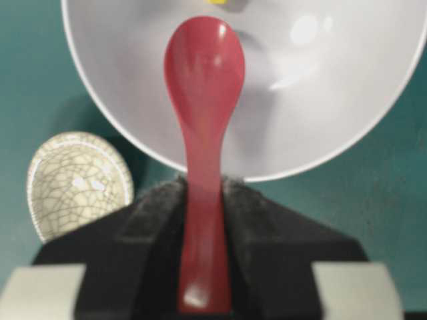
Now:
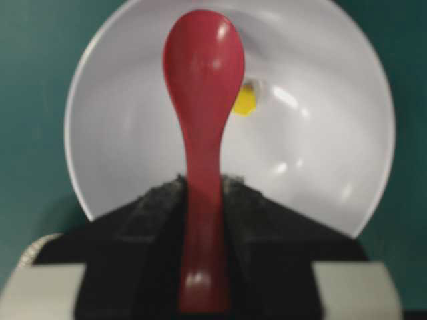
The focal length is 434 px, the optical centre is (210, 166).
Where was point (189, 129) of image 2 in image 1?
moved
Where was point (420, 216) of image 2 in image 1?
out of view
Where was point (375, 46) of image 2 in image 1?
out of view
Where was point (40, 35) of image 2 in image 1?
out of view
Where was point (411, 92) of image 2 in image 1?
out of view
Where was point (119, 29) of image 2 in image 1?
out of view
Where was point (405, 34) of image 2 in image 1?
out of view
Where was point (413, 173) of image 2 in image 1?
out of view
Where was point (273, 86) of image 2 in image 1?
out of view
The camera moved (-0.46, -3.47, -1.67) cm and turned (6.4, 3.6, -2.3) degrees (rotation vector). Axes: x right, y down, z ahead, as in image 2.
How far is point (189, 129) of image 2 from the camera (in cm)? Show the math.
Match in image 1: it moved, so can't triangulate
Depth by eye ~ 16.1 cm
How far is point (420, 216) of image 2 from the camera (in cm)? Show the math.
Match in image 1: out of view, so can't triangulate
Depth by eye ~ 27.1 cm
